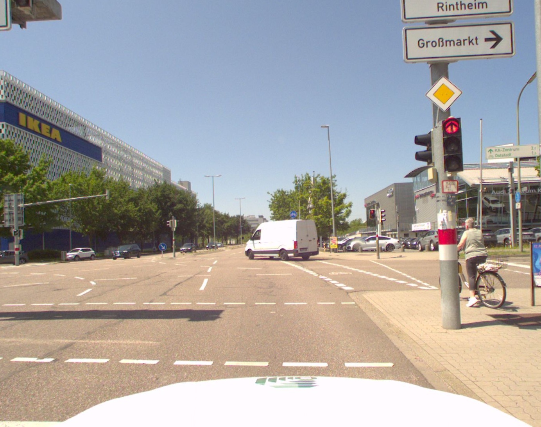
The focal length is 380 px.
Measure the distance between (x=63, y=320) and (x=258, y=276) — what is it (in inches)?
305

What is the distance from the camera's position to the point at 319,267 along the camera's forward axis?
17.2 m

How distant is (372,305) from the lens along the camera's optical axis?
782 centimetres

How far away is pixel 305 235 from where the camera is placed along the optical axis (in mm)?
22737

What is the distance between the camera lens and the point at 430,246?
25604 mm

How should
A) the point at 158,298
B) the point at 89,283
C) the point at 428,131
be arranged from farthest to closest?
1. the point at 89,283
2. the point at 158,298
3. the point at 428,131

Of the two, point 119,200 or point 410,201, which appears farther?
point 410,201

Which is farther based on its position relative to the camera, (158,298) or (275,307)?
(158,298)

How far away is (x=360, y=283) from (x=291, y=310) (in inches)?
170

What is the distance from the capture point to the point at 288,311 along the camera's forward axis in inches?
294

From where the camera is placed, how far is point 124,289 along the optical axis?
1131 cm

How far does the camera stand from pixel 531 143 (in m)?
7.62

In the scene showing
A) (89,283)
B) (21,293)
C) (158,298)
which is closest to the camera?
(158,298)

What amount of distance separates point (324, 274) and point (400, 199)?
6520cm

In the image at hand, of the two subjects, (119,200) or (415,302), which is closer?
(415,302)

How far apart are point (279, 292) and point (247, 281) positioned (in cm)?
284

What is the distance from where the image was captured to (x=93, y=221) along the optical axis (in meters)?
55.7

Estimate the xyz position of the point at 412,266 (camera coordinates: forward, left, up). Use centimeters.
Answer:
(1626, -623, -231)

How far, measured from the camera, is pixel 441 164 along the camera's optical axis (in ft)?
169

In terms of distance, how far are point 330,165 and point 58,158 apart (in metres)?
64.2

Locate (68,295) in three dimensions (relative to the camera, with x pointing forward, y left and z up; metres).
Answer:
(10.51, 5.54, -2.25)

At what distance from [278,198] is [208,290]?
181 feet

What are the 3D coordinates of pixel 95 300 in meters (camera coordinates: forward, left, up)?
(9.51, 4.33, -2.16)
